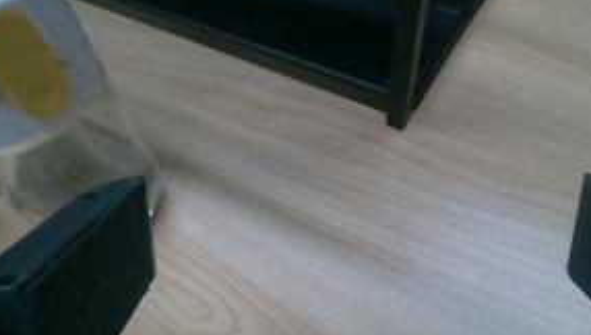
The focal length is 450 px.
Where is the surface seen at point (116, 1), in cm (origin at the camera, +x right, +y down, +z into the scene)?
(-12.6, -11.7, 31.9)

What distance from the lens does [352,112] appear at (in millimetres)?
253

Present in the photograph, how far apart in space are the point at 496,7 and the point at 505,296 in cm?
20.7

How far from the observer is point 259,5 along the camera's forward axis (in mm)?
301

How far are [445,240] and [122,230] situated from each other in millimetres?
159

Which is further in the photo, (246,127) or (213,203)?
(246,127)

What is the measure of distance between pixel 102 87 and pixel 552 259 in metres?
0.195

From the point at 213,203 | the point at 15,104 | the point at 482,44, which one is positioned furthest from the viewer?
the point at 482,44

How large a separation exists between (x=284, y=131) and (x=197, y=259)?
84mm

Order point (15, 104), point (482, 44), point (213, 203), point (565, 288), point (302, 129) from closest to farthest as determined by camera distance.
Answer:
point (15, 104) < point (565, 288) < point (213, 203) < point (302, 129) < point (482, 44)

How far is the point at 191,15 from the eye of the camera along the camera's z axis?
0.301 meters

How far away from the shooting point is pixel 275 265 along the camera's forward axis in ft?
0.665

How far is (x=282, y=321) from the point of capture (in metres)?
0.187

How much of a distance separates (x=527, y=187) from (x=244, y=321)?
0.147m

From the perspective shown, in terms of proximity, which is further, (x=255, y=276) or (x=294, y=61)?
(x=294, y=61)

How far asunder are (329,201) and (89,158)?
0.354 feet

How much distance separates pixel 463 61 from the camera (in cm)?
27.0

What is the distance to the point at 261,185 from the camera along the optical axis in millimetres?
229

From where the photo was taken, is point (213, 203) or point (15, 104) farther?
point (213, 203)

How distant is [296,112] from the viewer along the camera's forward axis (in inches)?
10.13

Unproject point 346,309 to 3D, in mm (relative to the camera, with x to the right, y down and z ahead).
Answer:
(21, 59, 188)

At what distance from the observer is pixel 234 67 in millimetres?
286

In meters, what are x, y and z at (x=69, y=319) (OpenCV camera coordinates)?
(-0.031, 0.021, 0.064)
